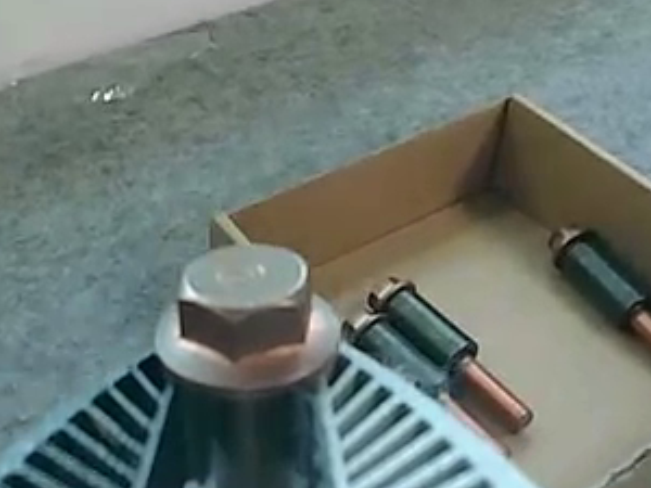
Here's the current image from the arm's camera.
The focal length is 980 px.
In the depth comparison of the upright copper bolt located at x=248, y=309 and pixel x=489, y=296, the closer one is the upright copper bolt located at x=248, y=309.
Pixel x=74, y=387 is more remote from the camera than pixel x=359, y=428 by 0.26 m.
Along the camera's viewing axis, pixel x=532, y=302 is 0.40 m out.
